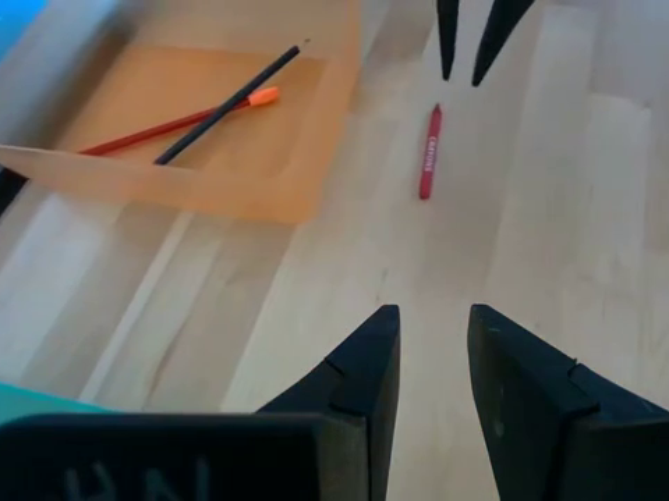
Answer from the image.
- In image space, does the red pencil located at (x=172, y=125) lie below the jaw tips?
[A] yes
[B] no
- [B]
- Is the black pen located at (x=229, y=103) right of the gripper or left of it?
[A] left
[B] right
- [A]
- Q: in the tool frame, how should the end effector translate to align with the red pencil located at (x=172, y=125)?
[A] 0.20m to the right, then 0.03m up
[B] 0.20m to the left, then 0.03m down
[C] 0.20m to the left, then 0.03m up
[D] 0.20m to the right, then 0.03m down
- [C]
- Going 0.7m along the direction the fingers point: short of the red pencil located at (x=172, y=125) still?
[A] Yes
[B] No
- [B]
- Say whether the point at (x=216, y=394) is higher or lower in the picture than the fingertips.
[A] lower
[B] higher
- [A]
